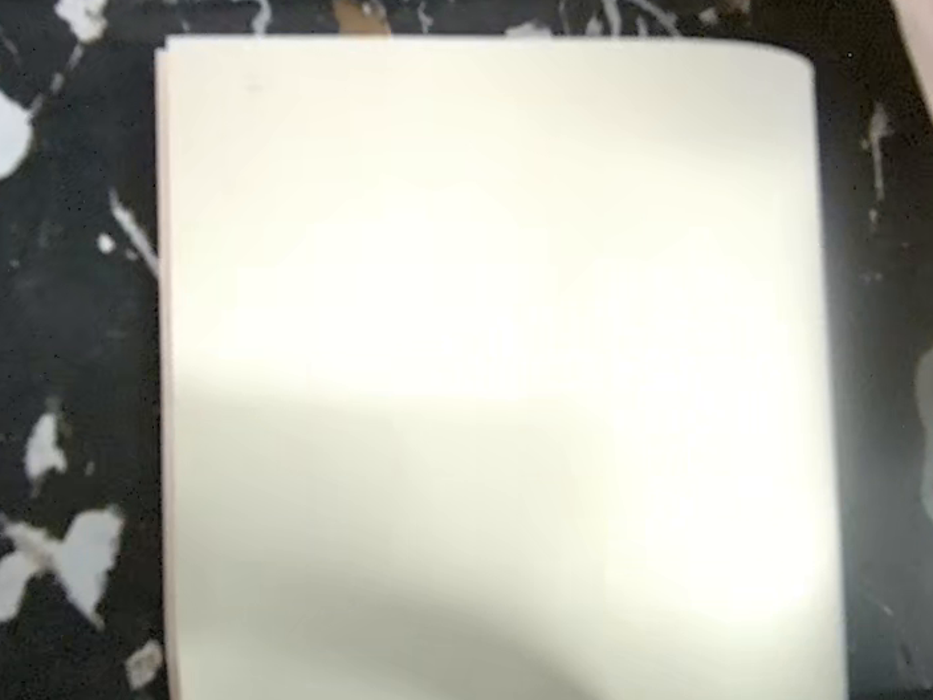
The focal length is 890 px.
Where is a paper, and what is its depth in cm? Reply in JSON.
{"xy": [498, 507], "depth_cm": 10.1}
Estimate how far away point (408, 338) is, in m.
0.100
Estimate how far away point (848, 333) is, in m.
0.135
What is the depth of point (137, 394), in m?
0.099
